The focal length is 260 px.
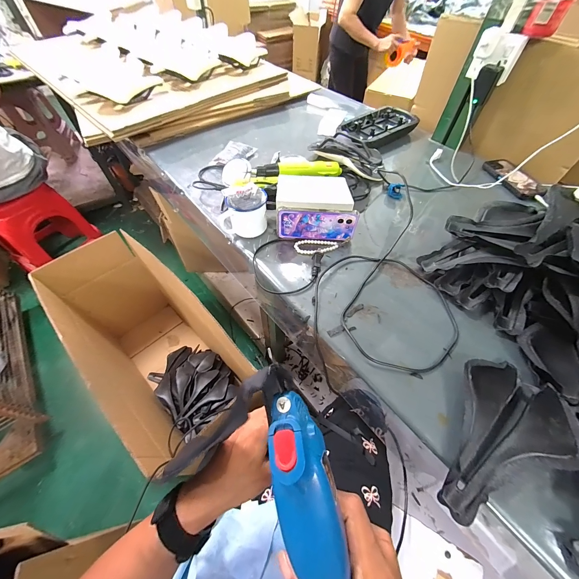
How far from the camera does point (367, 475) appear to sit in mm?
432

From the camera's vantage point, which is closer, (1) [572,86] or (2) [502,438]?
(2) [502,438]

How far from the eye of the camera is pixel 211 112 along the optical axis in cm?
85.5

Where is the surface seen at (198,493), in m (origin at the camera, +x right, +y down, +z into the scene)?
(-0.088, 0.197, 0.248)

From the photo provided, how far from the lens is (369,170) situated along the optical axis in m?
0.693

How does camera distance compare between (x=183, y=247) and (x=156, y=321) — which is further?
(x=156, y=321)

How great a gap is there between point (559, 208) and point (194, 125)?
3.190ft

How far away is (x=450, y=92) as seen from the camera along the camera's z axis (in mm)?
765

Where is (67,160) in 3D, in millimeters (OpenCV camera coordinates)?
(-1634, -948, 1891)

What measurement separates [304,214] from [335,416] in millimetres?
419

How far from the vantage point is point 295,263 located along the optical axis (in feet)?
1.792

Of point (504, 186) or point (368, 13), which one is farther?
point (368, 13)

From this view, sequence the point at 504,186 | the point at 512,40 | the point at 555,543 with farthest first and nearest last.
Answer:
the point at 504,186 → the point at 512,40 → the point at 555,543

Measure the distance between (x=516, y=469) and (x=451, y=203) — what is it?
2.229 ft

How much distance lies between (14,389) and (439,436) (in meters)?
1.428

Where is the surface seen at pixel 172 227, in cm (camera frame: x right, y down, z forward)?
(-50.3, -26.3, 110.0)

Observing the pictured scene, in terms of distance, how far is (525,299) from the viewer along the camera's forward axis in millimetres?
465

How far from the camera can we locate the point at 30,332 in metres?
1.303

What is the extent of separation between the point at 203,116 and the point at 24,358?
1266 mm

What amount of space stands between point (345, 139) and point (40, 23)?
2266mm

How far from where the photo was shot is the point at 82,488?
0.971 m

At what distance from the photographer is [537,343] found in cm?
42.0

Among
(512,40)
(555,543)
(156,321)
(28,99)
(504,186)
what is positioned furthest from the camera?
(28,99)
